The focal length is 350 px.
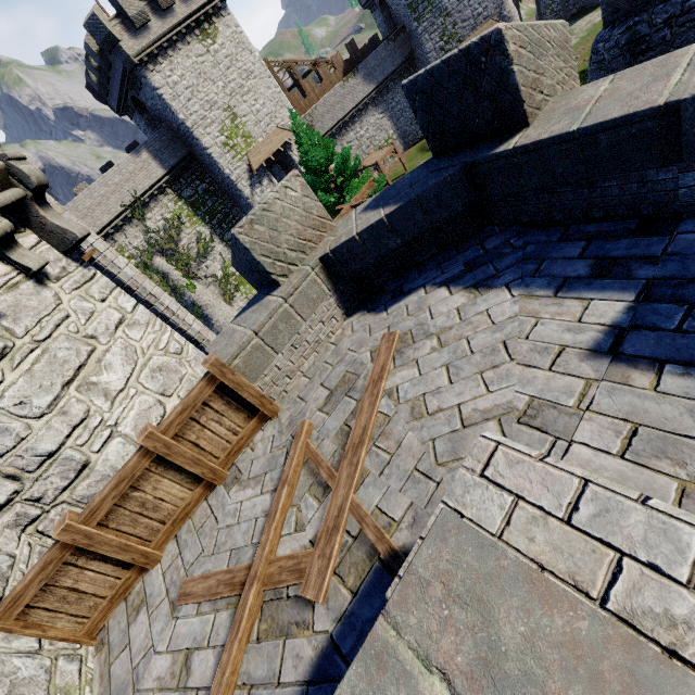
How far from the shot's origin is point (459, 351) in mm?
3707

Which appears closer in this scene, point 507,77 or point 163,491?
point 507,77

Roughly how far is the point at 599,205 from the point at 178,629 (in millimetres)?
6120

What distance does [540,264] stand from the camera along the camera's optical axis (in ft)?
12.7

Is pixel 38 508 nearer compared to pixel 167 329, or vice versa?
pixel 38 508

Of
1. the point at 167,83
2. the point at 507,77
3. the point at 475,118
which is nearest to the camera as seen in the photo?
the point at 507,77

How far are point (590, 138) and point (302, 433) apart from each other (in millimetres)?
4142

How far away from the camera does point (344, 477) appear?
344cm

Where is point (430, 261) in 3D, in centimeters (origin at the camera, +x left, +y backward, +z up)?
(-123, -516, 128)

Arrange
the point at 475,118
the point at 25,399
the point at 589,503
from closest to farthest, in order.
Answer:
1. the point at 589,503
2. the point at 475,118
3. the point at 25,399

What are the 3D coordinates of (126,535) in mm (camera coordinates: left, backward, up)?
(2646, -4160, -2256)

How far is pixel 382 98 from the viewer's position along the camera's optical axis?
38.9 m

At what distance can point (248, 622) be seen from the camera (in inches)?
118

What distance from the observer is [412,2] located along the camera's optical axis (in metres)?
34.4

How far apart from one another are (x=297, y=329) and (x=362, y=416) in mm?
1781

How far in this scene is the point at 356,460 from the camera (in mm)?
3488

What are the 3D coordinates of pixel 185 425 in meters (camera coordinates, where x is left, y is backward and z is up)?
(2.02, -4.32, -0.97)

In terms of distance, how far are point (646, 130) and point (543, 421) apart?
2.59 metres

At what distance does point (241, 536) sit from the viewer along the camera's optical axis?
12.5 ft

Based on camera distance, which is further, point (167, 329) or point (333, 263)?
point (167, 329)

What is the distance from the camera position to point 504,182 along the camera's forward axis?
4.07 metres

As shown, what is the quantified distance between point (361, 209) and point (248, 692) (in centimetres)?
551

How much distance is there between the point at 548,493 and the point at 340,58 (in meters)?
46.0
